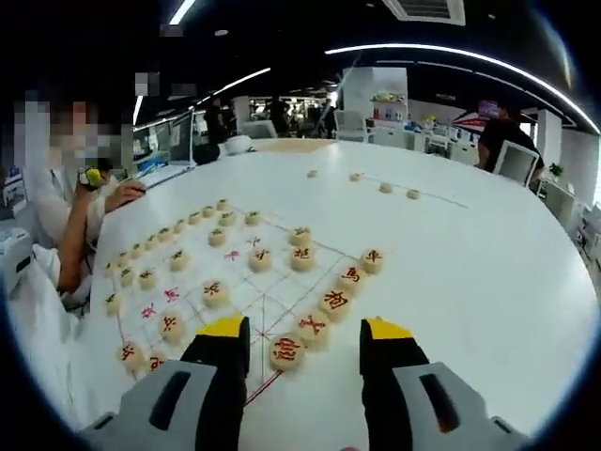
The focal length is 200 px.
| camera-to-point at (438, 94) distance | 10.6 ft |
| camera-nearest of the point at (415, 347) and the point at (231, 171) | the point at (415, 347) |
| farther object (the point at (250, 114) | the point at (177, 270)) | the point at (250, 114) |
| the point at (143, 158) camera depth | 12.5 ft |
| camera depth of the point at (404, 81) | 8.9 ft |
